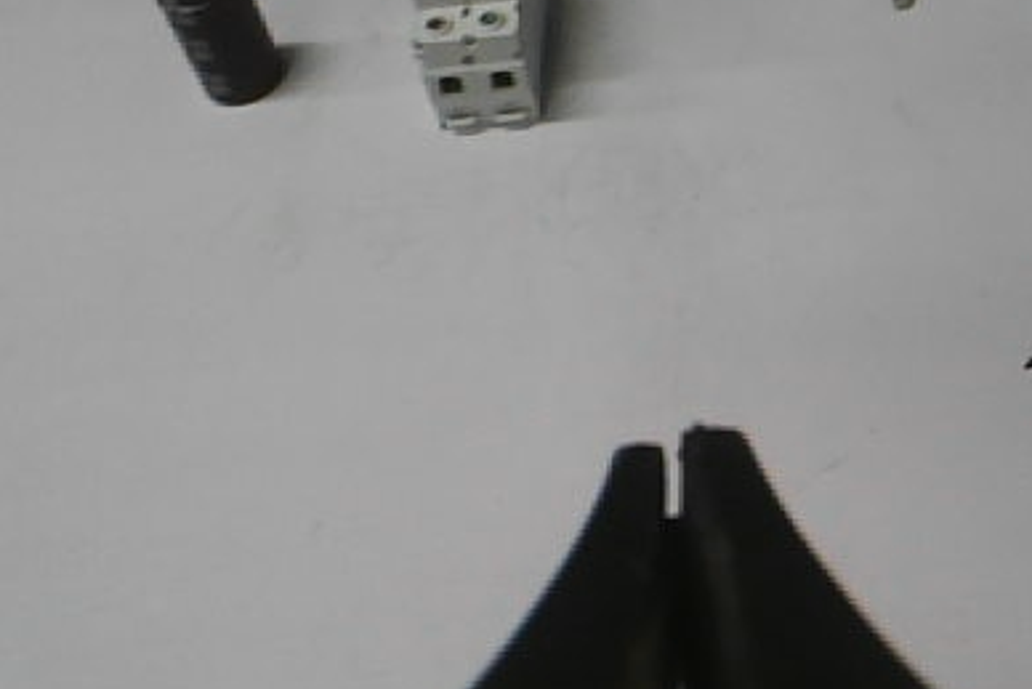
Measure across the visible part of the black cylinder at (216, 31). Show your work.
Physical size ~ 2.8 cm
Endpoints: (184, 48), (258, 11)
Size in the image = sqrt((258 - 184)**2 + (48 - 11)**2) = 83 px
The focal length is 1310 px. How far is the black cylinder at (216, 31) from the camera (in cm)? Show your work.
Distance = focal length * physical size / size in the image = 1310 * 2.8 / 83 = 44.2 cm
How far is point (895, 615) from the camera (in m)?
0.32
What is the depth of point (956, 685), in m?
0.31
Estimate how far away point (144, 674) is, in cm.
33.2
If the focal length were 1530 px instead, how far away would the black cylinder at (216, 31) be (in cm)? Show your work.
Distance = focal length * physical size / size in the image = 1530 * 2.8 / 83 = 51.6 cm
